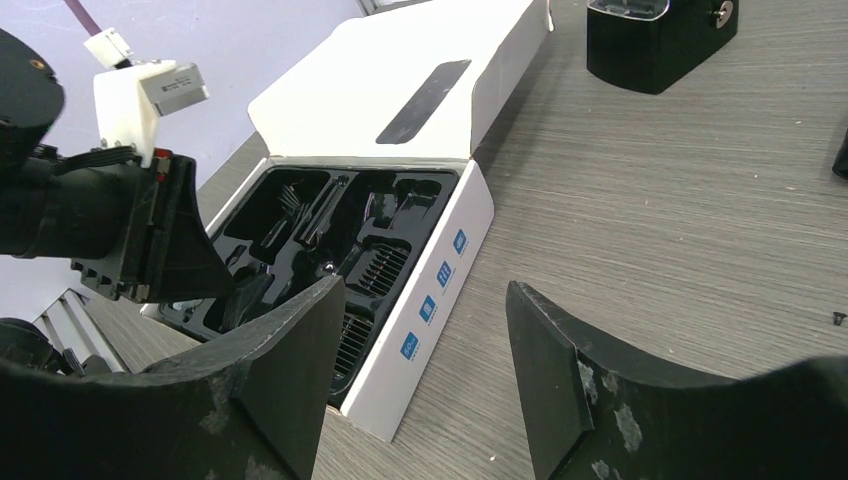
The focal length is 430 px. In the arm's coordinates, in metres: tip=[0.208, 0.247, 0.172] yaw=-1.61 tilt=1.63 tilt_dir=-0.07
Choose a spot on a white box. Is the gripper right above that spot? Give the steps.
White box: pixel (322, 114)
Going straight down, the gripper lands at: (534, 436)
Gap right in the picture ≈ -0.169 m
Gap up in the picture ≈ 0.363 m
Picture right, in the arm's axes = (cos(yaw), sin(yaw)) = (cos(-1.61), sin(-1.61)) = (-0.039, -0.999)
Picture up, in the arm's axes = (-sin(yaw), cos(yaw)) = (0.999, -0.039)
Move = gap right * picture right + gap up * picture up = -0.169 * (-0.039, -0.999) + 0.363 * (0.999, -0.039) = (0.369, 0.155) m
Target = tip + move = (0.208, 0.247) + (0.369, 0.155) = (0.577, 0.402) m
Distance to move = sqrt(0.369^2 + 0.155^2) = 0.400 m
Lined up (within 0.02 m)? 0.400 >= 0.02, so no
